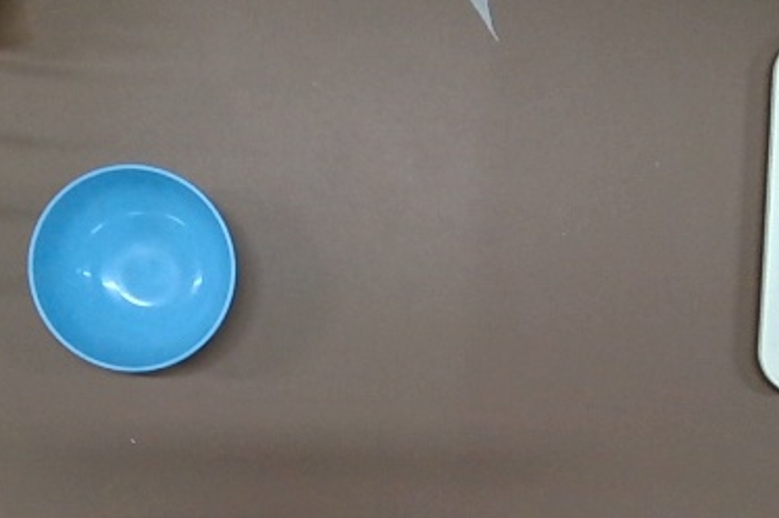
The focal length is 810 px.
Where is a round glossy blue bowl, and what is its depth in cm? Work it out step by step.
Pixel: (130, 263)
Edges: (132, 165), (132, 371)
Size in pixels = 371 - 165 = 206 px
Actual size: about 13.6 cm
Distance = focal length * actual size / size in pixels = 810 * 13.6 / 206 = 53.5 cm
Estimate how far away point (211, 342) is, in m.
0.582
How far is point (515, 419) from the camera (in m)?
0.590
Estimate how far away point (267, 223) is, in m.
0.576
